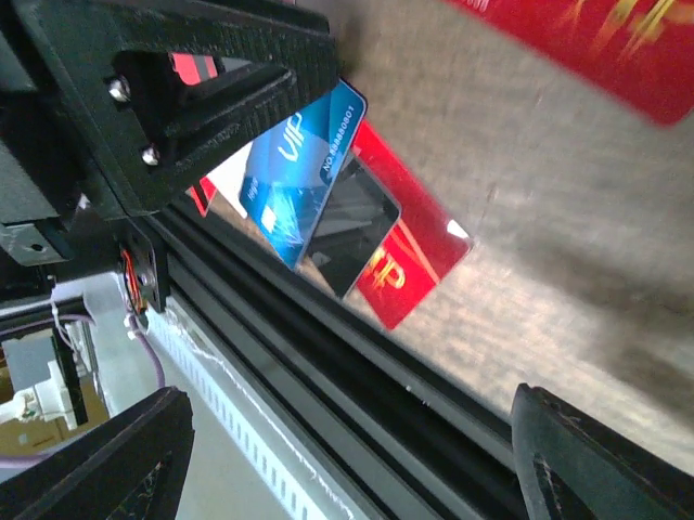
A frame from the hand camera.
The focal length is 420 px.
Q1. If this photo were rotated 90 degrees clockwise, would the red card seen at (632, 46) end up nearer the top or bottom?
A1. bottom

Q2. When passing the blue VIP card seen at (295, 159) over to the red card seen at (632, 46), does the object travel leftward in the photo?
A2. no

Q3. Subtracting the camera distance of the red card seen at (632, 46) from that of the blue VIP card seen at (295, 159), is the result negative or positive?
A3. positive

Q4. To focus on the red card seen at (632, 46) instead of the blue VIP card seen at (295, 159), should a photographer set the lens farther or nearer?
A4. nearer

